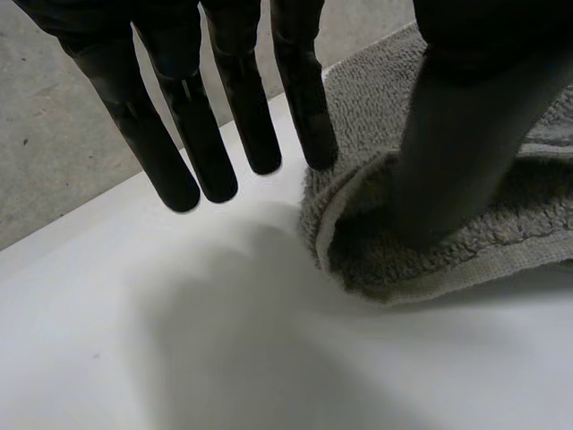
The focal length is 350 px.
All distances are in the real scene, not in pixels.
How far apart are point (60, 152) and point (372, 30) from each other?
0.639m

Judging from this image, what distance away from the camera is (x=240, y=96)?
5.47 inches

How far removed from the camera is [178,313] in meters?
0.176

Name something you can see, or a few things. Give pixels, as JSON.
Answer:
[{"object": "towel", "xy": [421, 269]}]

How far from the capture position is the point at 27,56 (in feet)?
1.374

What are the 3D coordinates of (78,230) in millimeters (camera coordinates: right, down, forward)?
(-216, 13, 361)

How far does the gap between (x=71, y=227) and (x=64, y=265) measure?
4.71 inches

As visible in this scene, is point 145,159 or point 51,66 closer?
point 145,159

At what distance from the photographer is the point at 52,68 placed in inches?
17.10

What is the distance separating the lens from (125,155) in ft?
1.640

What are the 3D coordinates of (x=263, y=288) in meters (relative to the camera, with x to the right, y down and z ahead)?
(-0.012, 0.035, 0.172)

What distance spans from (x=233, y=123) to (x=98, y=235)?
30.5cm

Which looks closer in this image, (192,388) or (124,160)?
(192,388)

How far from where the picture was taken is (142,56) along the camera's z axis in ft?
1.611

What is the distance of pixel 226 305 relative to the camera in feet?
0.556

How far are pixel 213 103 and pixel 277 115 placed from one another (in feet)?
0.449

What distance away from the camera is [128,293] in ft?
0.683

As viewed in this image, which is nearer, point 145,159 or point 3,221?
point 145,159
